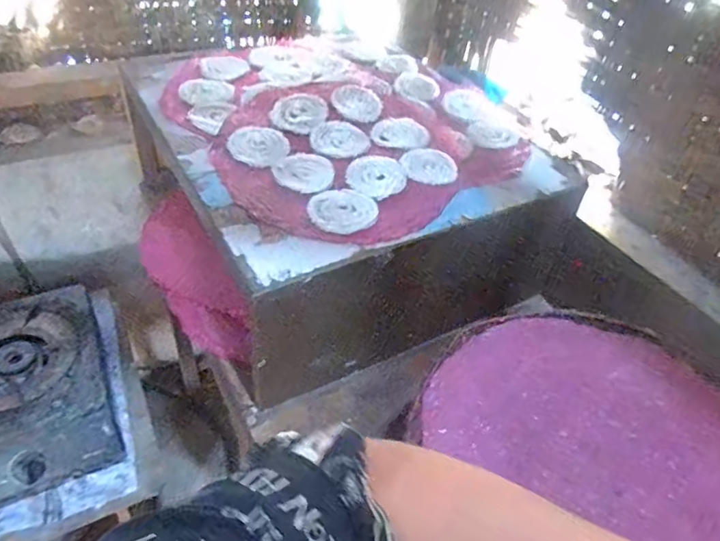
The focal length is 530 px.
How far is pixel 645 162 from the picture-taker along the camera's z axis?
3.002ft

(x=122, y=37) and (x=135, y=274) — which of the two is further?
(x=135, y=274)

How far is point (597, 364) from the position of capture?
0.575 meters

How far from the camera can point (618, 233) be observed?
92.9 centimetres

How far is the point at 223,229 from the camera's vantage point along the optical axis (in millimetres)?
638

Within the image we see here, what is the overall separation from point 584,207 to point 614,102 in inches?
7.39

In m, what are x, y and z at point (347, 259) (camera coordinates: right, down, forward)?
(-0.014, -0.012, 0.625)

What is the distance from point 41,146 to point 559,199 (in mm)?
1036

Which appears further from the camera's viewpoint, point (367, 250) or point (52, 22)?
point (52, 22)

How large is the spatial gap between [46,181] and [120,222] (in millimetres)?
179

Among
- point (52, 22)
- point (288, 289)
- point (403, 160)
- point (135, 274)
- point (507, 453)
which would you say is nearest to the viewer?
point (507, 453)

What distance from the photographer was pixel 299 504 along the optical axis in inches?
10.47

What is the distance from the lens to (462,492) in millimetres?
291

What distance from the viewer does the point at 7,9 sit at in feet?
3.384

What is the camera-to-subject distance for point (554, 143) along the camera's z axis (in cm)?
111.9

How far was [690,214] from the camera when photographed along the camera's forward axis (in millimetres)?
864

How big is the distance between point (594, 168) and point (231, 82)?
2.382 feet

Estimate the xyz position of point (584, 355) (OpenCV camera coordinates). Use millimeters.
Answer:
(245, 92, 584)

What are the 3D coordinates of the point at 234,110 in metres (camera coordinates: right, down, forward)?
(-0.192, -0.243, 0.814)

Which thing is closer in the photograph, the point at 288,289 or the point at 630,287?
the point at 288,289

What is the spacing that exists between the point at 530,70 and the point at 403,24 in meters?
0.332

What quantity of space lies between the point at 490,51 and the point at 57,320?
3.553 ft

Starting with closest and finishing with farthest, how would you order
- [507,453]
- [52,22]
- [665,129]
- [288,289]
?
[507,453]
[288,289]
[665,129]
[52,22]
